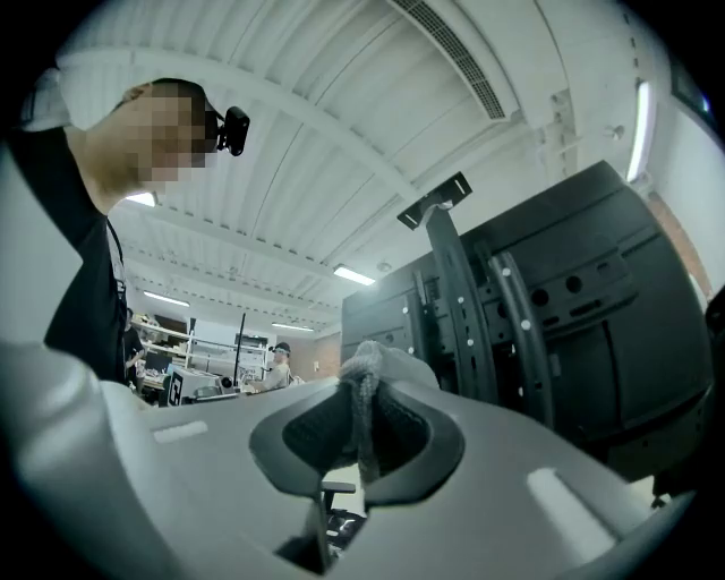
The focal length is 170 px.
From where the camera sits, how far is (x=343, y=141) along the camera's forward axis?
1.015 m

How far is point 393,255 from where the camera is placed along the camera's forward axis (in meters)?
2.519

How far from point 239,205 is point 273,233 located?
0.548 m

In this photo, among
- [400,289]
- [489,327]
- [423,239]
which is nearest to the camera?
[489,327]

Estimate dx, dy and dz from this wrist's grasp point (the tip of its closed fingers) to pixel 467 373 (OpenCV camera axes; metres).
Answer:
(0.207, 0.107, 0.177)

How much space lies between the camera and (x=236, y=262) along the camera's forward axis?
2423 millimetres

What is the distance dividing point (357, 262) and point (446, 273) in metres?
2.332

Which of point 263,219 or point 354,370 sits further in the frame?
point 263,219

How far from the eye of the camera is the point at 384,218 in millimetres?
1889

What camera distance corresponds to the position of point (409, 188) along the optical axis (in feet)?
4.663

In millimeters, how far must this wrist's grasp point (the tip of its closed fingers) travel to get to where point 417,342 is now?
274

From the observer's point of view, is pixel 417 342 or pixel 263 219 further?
pixel 263 219

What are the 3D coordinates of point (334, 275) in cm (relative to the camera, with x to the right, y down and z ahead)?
(-47.8, -24.7, 277.1)

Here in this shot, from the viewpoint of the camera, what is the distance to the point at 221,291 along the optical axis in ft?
10.758

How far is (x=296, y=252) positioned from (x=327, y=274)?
1.997 ft

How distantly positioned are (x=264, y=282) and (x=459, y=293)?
11.326 feet

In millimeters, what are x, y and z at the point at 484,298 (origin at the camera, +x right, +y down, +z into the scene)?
(243, 15, 305)

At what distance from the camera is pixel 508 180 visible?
1327mm

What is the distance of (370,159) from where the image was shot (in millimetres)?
1160

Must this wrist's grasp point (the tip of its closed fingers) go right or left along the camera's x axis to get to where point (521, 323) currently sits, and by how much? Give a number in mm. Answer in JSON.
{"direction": "right", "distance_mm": 250}

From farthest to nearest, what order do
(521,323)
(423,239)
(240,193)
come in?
(423,239) > (240,193) > (521,323)

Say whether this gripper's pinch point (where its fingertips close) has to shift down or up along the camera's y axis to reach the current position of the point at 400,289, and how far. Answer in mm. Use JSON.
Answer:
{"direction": "up", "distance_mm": 58}

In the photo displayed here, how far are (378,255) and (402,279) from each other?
1952 mm

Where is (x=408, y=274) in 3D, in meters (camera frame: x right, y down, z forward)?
(0.162, -0.059, 0.612)

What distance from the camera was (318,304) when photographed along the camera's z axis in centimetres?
405.8

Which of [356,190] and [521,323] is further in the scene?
[356,190]

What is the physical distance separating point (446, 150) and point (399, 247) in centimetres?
136.0
